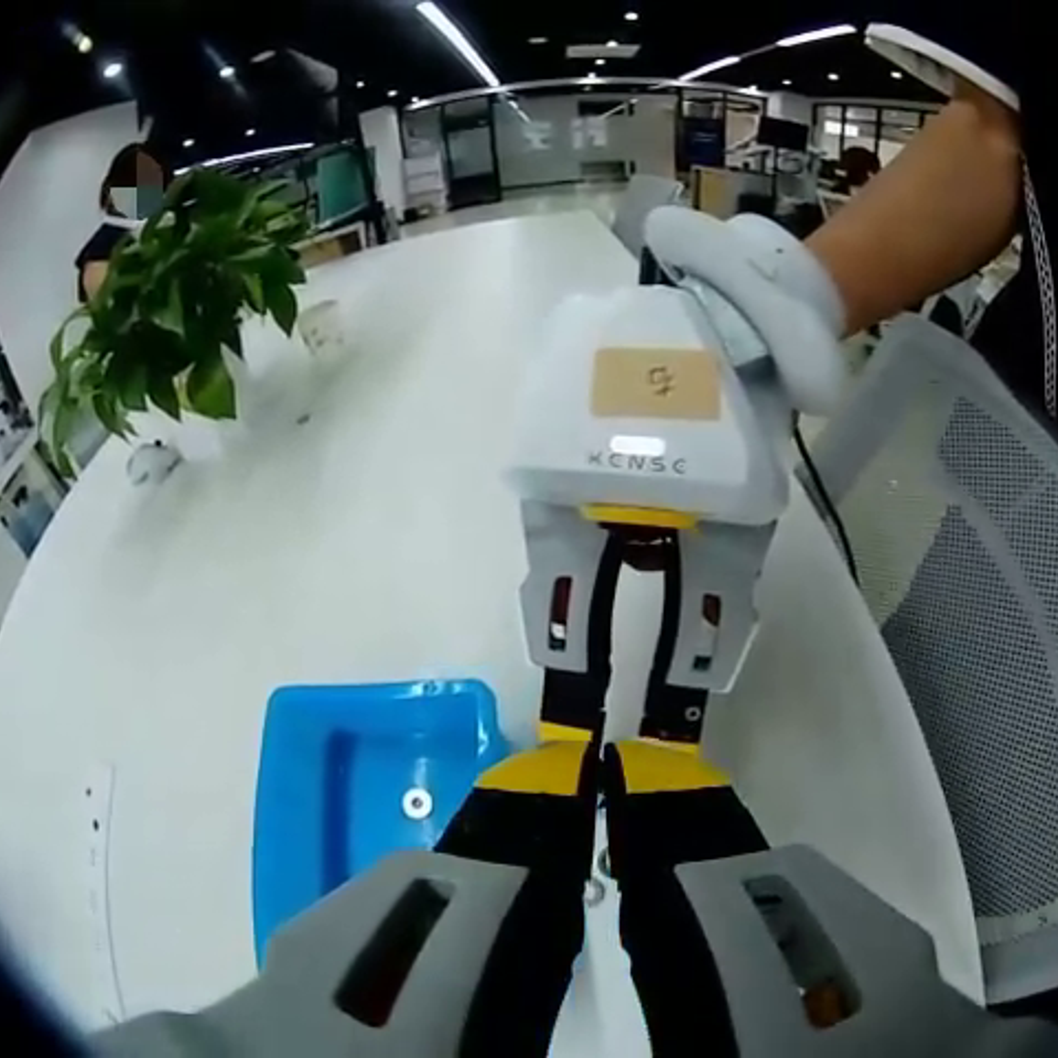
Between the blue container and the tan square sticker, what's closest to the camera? tan square sticker
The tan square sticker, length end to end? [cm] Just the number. 2.4
